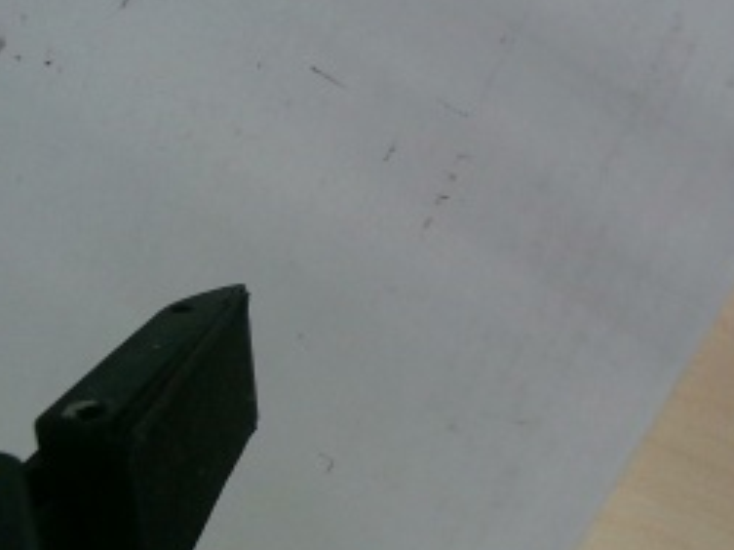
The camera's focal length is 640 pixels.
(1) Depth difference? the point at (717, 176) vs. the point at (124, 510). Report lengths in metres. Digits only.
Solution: 0.166
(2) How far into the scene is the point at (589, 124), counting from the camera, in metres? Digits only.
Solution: 0.242
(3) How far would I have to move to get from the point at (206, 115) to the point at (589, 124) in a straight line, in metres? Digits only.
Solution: 0.156
